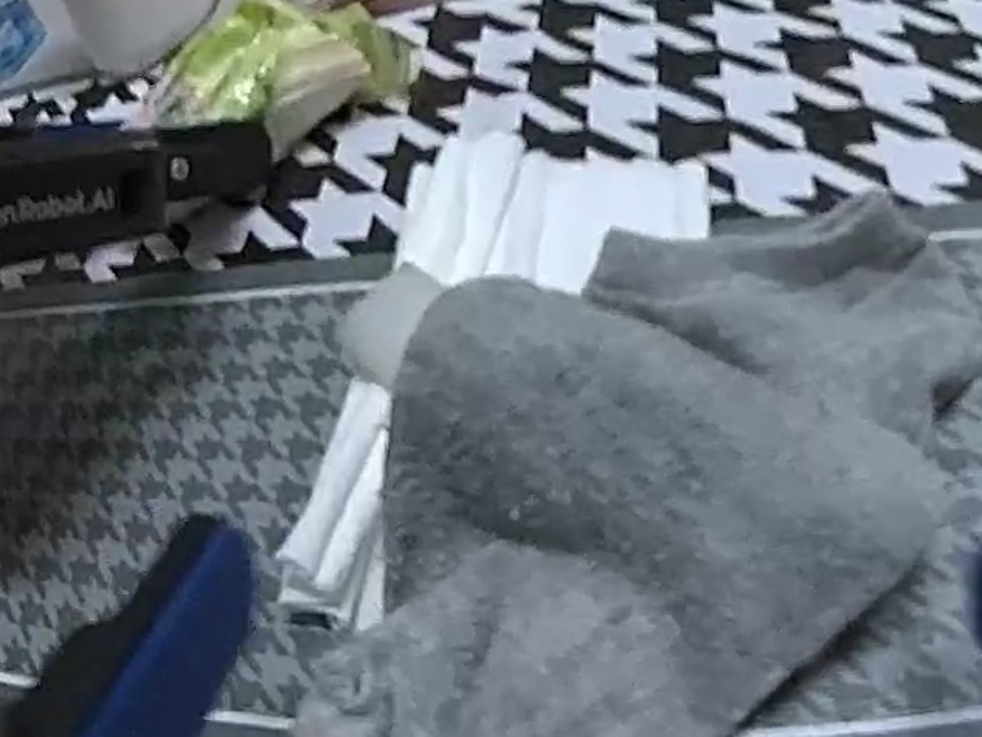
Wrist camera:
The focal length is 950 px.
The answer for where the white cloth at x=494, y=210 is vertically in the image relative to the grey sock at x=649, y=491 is up.
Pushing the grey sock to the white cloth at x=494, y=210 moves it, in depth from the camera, farther
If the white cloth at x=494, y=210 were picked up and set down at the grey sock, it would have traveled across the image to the right.
